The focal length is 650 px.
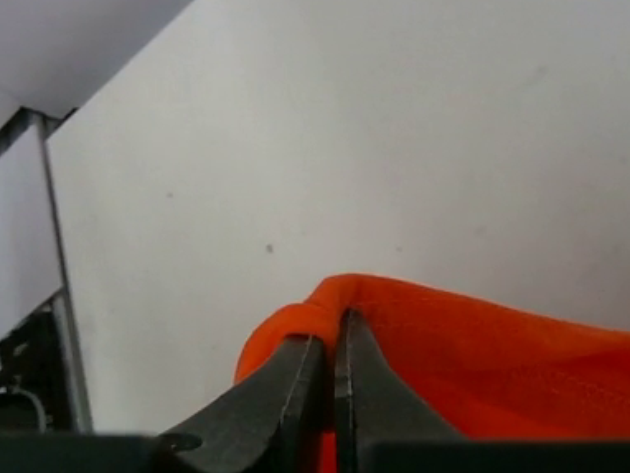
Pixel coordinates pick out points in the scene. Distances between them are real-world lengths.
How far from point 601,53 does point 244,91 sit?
0.264 meters

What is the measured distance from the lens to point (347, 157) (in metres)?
0.427

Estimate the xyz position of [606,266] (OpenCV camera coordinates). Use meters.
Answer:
(0.146, 0.015, 0.313)

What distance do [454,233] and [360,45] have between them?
15.6cm

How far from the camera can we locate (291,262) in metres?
0.435

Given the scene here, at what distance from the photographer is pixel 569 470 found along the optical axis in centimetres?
3.1

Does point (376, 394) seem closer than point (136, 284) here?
Yes

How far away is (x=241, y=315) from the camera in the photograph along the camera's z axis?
451 mm

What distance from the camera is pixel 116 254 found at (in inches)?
21.59

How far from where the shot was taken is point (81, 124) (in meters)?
0.624

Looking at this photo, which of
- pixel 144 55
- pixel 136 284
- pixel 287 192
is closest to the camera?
pixel 287 192

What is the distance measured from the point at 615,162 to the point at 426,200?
10.9 cm

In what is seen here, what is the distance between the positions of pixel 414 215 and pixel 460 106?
0.232 feet

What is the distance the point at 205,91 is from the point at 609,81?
0.314 metres

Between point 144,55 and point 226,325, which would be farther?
point 144,55

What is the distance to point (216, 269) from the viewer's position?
0.475 meters

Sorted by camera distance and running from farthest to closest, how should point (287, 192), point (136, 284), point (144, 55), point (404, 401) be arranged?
point (144, 55) > point (136, 284) > point (287, 192) > point (404, 401)

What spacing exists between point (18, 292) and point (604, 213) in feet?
1.709

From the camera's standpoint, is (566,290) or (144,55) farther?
(144,55)

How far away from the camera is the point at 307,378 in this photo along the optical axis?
0.100 metres

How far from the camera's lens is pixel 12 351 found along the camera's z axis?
597 mm

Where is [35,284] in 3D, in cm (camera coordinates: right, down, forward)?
(-25.3, 4.4, 60.5)

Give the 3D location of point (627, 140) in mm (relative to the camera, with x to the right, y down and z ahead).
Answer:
(160, -49, 320)
